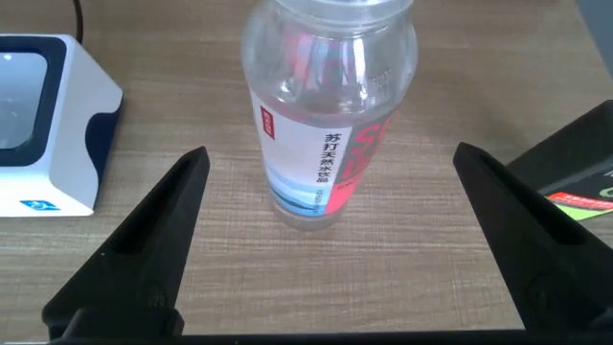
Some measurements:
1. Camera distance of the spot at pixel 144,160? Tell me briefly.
It's about 263 millimetres away.
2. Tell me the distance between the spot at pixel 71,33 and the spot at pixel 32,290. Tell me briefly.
Just about 241 millimetres.
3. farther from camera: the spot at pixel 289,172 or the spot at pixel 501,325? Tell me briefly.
I think the spot at pixel 501,325.
